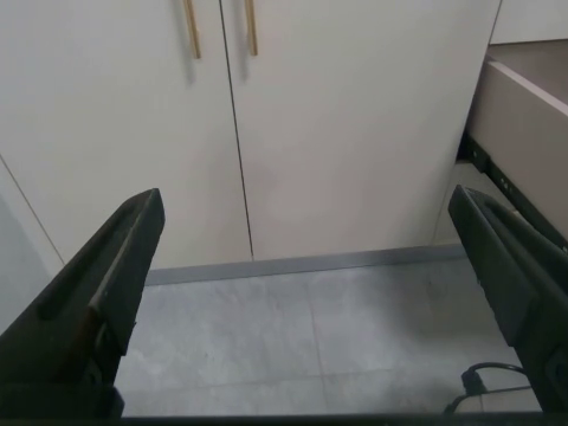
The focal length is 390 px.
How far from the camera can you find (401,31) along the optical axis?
22.90 inches

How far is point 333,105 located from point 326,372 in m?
0.518

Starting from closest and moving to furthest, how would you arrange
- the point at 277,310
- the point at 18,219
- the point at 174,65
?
1. the point at 174,65
2. the point at 18,219
3. the point at 277,310

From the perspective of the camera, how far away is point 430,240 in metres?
0.882

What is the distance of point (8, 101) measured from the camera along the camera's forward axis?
0.583 metres

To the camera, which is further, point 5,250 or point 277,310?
point 277,310

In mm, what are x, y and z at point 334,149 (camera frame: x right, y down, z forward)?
(92, -116, 705)

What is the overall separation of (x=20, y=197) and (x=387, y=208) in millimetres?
709

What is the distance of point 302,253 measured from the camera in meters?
0.873

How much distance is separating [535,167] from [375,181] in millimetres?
274

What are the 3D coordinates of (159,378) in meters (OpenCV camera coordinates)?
(-0.251, 0.332, 0.759)

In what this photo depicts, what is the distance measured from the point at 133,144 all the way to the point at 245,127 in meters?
0.196

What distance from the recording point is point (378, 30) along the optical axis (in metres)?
0.577

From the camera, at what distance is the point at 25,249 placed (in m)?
0.732

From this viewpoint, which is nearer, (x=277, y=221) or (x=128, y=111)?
(x=128, y=111)

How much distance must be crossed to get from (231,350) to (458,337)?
1.609 ft

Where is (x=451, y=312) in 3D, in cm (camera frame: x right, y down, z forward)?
(38.1, 22.8, 86.8)

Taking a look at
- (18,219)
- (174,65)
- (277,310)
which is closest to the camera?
(174,65)

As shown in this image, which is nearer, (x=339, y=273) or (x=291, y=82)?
(x=291, y=82)

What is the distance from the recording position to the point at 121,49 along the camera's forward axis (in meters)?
0.556

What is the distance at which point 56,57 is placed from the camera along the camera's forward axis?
0.552m

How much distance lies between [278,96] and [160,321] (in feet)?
1.877

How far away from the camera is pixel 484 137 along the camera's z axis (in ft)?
2.216
